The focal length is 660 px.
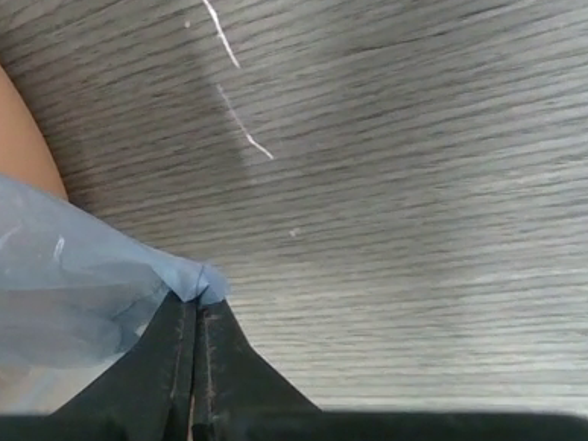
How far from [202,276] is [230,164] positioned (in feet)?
0.093

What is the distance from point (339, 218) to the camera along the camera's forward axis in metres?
0.151

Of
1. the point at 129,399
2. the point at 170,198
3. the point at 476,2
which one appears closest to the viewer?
the point at 129,399

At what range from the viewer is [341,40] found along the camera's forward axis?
13.4cm

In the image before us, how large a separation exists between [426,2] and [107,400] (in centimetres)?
9.1

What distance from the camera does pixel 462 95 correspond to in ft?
0.429

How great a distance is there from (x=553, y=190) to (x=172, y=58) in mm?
84

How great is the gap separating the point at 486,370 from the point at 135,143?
0.098 m

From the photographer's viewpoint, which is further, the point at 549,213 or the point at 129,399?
the point at 549,213

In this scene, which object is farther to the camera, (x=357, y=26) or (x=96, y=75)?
(x=96, y=75)

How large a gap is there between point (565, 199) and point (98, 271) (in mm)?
97

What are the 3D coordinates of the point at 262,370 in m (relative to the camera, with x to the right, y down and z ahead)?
(-0.005, 0.022, 0.097)

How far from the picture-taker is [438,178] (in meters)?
0.139

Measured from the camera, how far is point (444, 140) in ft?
0.445

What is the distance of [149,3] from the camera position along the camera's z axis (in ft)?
0.471

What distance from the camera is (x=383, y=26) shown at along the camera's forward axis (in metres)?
0.130

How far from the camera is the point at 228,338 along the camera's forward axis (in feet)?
0.366

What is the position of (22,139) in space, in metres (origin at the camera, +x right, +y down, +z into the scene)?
(-0.069, -0.021, 0.159)

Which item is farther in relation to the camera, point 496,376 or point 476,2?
point 496,376

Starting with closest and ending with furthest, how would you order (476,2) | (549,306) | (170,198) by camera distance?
(476,2), (549,306), (170,198)

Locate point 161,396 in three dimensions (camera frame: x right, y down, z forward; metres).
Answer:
(-0.017, 0.023, 0.084)

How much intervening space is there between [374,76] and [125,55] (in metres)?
0.058

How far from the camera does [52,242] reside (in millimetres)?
141
